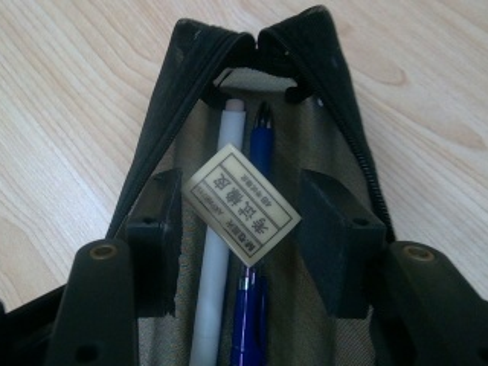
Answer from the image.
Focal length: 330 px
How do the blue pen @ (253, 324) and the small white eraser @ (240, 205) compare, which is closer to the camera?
The small white eraser

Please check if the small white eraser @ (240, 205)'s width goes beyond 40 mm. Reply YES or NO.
NO

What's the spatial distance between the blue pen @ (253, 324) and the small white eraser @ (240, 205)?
Roughly 77 mm

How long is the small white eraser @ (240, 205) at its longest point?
Roughly 35 mm

